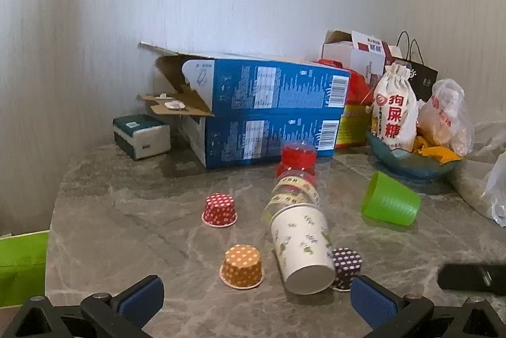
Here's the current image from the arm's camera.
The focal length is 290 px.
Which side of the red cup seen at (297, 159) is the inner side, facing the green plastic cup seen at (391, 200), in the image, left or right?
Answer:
right
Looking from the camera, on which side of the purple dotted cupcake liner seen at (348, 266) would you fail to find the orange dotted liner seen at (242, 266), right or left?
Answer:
right
